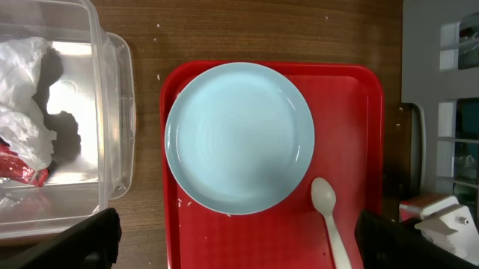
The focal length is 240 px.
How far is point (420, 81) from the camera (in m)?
0.337
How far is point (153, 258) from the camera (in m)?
0.305
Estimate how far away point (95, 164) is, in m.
0.281
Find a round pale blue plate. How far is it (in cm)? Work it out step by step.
Pixel: (239, 138)
Opposite edges: (239, 63), (239, 214)
Apparent size = 214 - 63 = 151 px
Real size ≈ 18.6 cm
Depth = focal length * real size / apparent size = 240 * 18.6 / 151 = 29.6 cm
